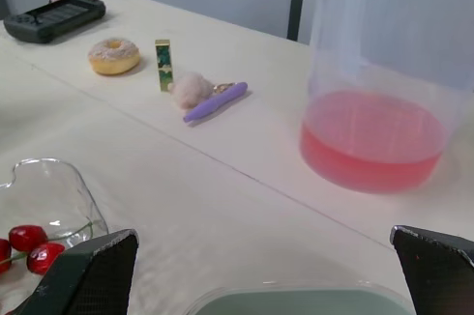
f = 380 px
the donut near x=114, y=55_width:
8.0 centimetres.
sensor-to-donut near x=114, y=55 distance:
59.9 centimetres.
